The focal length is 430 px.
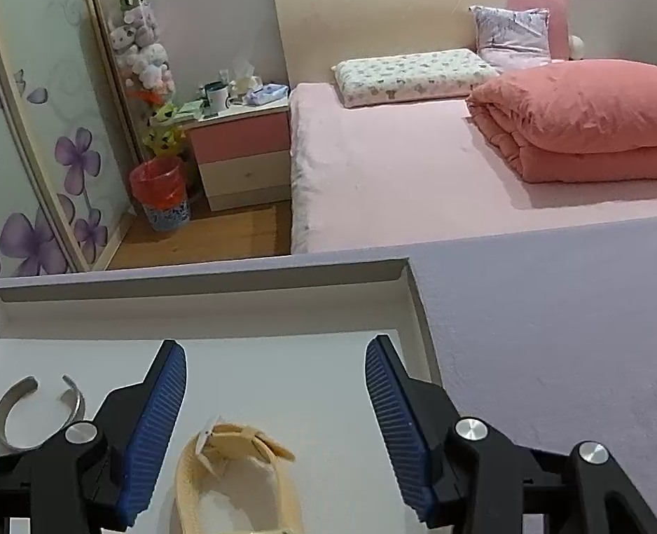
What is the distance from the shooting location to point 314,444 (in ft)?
0.66

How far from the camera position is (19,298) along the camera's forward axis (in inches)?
11.05

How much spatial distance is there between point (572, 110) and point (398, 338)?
0.93 m

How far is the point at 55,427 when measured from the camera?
0.21 m

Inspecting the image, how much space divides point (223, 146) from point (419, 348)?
5.745 ft

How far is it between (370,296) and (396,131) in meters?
1.20

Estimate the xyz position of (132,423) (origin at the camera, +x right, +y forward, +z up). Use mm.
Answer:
(-40, 80, -33)

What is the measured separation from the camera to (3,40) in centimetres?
99.1

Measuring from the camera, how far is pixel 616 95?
2.846 ft

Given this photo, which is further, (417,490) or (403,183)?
(403,183)

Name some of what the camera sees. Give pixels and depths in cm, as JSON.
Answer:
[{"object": "yellow wristwatch", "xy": [239, 504], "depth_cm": 17.0}, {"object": "lilac tablecloth", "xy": [628, 345], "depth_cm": 21.5}]

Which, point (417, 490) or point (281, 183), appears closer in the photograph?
point (417, 490)

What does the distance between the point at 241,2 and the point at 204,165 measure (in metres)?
0.82

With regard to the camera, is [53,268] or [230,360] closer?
[230,360]

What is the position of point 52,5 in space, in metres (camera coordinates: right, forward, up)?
(-1.130, 1.285, 1.093)

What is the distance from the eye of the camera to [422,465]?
0.08 meters

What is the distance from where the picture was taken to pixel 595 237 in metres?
0.30

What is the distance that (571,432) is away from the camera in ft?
0.60
